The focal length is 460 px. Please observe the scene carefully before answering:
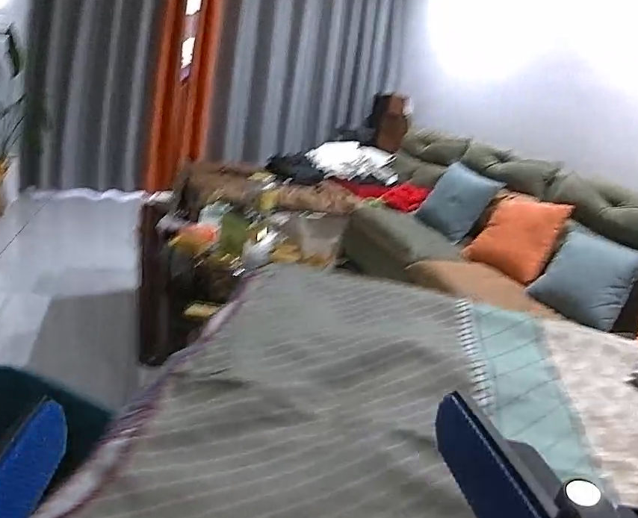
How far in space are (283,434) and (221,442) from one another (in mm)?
38

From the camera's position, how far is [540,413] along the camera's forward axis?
0.33m

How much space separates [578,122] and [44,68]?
3.56 meters

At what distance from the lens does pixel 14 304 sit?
5.231 feet

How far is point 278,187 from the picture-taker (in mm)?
2479

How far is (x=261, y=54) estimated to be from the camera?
337.6cm

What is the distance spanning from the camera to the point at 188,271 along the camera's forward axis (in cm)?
109.0

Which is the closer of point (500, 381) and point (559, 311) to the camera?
point (500, 381)

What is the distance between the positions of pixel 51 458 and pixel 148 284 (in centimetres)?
112.6

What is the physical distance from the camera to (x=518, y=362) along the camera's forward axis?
0.40m

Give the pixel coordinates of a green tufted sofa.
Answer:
[589, 211]

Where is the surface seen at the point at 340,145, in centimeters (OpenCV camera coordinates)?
(16.1, -79.4, 318.2)

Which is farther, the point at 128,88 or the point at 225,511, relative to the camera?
the point at 128,88

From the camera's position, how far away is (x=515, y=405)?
335mm

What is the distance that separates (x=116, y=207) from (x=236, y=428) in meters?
3.16

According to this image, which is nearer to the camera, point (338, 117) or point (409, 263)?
point (409, 263)

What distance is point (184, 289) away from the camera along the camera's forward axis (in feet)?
3.57

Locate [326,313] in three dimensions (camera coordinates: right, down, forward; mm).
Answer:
(7, 49, 421)
